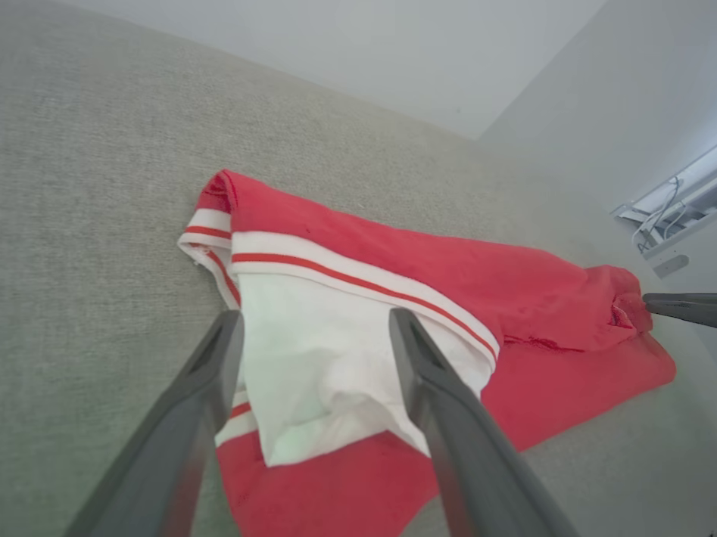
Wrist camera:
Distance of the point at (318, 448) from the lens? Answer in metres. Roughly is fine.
Around 0.14 m.

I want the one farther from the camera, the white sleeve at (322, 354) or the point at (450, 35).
The more distant is the point at (450, 35).

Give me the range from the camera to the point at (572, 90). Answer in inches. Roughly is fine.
I'd estimate 30 in.

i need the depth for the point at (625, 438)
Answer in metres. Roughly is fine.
Its depth is about 0.30 m.

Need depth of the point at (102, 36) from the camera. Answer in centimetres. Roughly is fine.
Maybe 23 cm.

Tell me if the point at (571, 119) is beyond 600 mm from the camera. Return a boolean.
True

